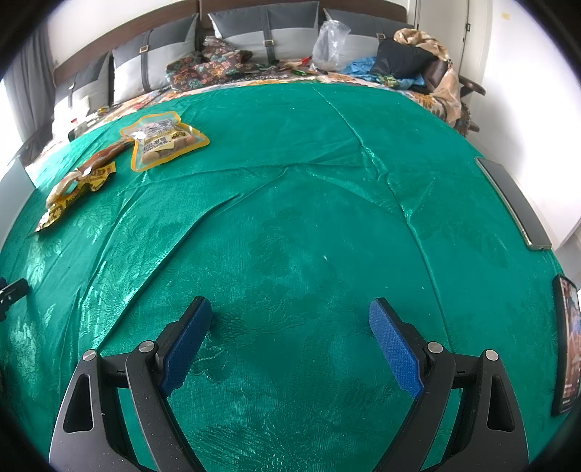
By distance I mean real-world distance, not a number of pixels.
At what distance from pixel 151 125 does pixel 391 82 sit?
0.925 m

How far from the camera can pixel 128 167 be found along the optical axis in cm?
22.3

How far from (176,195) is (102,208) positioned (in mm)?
98

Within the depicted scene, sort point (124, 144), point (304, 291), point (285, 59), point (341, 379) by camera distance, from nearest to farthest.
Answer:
point (341, 379), point (304, 291), point (124, 144), point (285, 59)

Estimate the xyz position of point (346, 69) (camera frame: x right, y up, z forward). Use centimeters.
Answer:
(30.2, 87.1, 84.8)

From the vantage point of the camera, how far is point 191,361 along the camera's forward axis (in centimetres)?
8.0

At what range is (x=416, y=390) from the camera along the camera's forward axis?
0.175 ft

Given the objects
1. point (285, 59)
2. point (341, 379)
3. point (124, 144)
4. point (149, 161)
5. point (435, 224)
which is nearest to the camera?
point (341, 379)

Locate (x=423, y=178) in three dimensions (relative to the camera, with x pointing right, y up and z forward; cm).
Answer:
(14.3, 6.7, 19.7)

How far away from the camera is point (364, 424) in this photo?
8.0cm

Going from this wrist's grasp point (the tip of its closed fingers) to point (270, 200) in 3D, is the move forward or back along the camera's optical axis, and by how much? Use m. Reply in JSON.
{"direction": "forward", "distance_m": 0.044}

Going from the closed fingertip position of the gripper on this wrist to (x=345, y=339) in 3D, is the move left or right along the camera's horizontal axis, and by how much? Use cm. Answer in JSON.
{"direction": "right", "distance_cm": 3.1}

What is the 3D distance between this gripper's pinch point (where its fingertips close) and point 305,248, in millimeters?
39

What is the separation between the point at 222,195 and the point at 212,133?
0.134 m

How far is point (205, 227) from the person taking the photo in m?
0.158

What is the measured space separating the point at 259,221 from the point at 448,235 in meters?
0.155

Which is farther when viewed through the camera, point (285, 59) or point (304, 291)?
point (285, 59)

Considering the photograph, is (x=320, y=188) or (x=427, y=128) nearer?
(x=320, y=188)

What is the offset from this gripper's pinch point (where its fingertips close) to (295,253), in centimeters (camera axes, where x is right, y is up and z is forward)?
(0.5, 2.9, 1.5)

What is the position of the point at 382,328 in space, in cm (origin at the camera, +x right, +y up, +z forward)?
(4.6, -4.1, 9.4)

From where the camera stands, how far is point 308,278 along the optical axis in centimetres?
13.3

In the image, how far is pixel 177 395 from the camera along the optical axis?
8.9cm

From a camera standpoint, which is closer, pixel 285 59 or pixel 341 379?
pixel 341 379

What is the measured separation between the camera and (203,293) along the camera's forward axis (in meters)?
0.127

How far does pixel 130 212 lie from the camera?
0.171 meters

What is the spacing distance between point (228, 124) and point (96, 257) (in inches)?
9.19

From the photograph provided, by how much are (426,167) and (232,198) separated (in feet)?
0.700
